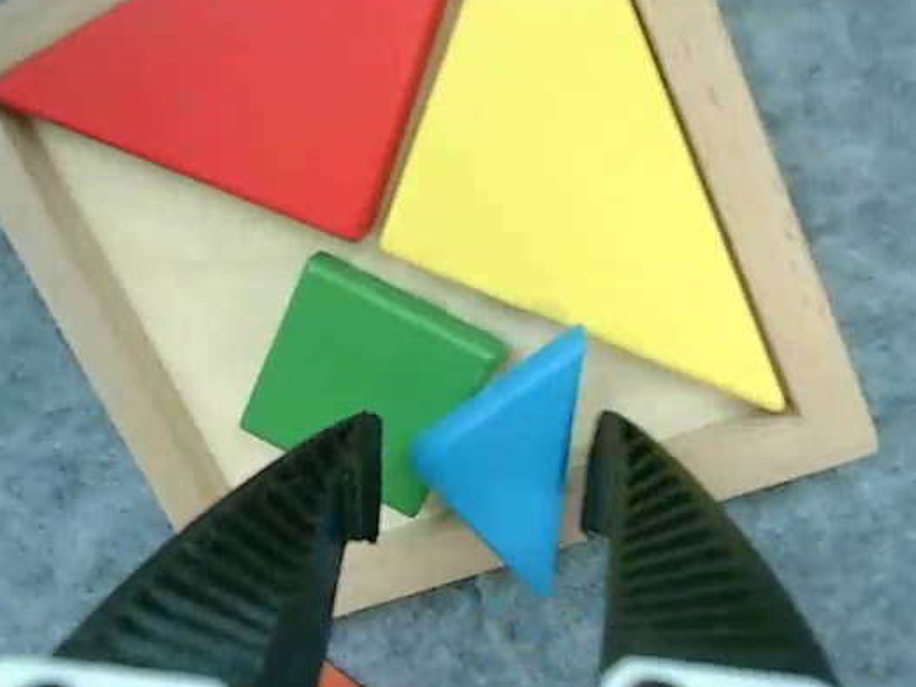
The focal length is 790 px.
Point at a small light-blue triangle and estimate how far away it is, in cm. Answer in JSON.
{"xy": [521, 420], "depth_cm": 11.4}
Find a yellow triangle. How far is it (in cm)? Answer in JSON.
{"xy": [577, 166], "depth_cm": 11.7}
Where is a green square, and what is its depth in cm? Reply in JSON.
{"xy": [356, 376], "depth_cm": 13.2}
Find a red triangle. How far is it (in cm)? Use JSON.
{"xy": [262, 62], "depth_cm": 12.1}
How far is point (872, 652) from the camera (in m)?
0.139
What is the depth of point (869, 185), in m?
0.119
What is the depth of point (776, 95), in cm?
11.9
